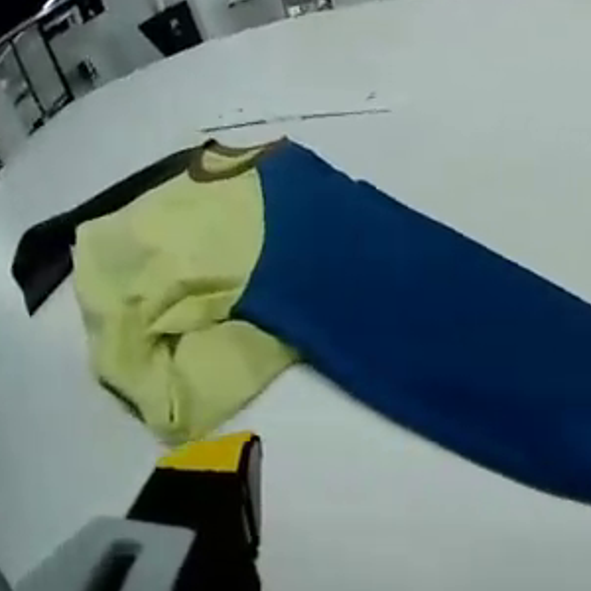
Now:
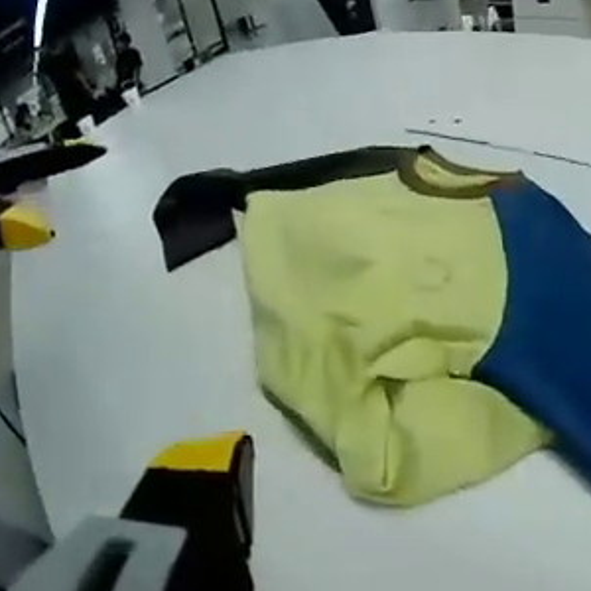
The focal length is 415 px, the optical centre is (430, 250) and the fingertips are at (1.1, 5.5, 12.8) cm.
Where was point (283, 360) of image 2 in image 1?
[104, 349]
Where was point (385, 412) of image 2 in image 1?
[165, 362]
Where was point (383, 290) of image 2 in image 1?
[165, 268]
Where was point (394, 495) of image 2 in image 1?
[187, 429]
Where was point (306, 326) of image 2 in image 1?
[113, 315]
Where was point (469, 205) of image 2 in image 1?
[239, 179]
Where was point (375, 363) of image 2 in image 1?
[153, 324]
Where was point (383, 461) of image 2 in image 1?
[168, 402]
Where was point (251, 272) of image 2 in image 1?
[79, 288]
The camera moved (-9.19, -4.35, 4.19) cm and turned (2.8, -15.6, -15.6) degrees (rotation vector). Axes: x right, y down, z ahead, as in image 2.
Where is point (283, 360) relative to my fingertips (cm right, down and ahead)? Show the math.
Same point in image 1: (104, 349)
Lens distortion: too large to triangulate
Depth ≈ 23.9 cm
Right of the camera ≈ -9.1 cm
Down from the camera ≈ 6.8 cm
From the fingertips = (right, down, depth) - fingertips = (-9.1, 6.8, 23.9) - (1.1, 5.5, 12.8) = (-10.2, 1.3, 11.1) cm
Between the fingers? no
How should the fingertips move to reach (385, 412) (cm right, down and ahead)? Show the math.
Same point in image 1: (165, 362)
Lens distortion: too large to triangulate
Depth ≈ 20.8 cm
Right of the camera ≈ -2.4 cm
Down from the camera ≈ 8.6 cm
From the fingertips = (right, down, depth) - fingertips = (-2.4, 8.6, 20.8) - (1.1, 5.5, 12.8) = (-3.5, 3.1, 8.0) cm
Between the fingers? no
